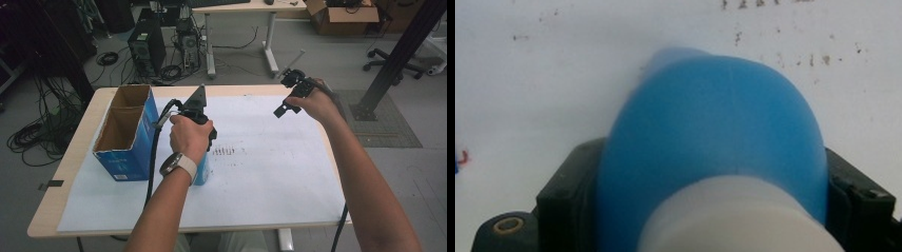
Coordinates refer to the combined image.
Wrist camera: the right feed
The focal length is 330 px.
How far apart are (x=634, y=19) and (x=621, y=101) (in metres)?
0.055

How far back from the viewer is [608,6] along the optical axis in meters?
0.212

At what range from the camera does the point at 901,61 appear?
0.233m

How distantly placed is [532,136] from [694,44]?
12.8 cm

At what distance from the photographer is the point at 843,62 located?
23.0cm

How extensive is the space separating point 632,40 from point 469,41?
0.106 metres

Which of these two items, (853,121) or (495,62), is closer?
(495,62)

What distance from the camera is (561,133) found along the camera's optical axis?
0.226m

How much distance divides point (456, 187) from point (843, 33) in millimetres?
292

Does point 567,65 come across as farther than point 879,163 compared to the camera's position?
No

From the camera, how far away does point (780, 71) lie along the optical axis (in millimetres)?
228

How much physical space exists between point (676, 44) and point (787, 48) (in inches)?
2.98

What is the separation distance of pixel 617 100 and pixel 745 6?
10.5cm

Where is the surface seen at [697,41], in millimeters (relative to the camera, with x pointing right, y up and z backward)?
(12, 56, -220)

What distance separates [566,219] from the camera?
0.069 meters

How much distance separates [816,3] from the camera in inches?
8.69

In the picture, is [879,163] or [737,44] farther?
[879,163]

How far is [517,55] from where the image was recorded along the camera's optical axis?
0.213 metres

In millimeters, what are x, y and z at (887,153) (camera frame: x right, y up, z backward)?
(155, -20, -247)

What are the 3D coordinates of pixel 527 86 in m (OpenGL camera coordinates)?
(-0.101, 0.026, -0.218)

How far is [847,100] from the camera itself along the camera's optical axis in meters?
0.236
